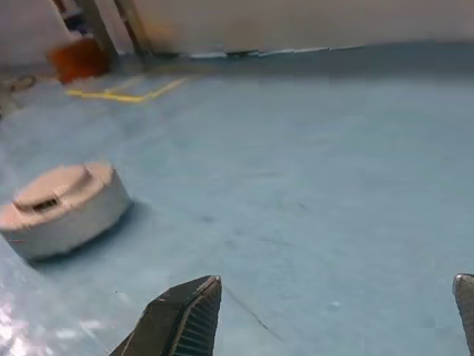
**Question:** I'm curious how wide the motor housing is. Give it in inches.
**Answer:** 3.7 in

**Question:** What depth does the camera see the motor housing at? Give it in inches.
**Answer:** 12.4 in

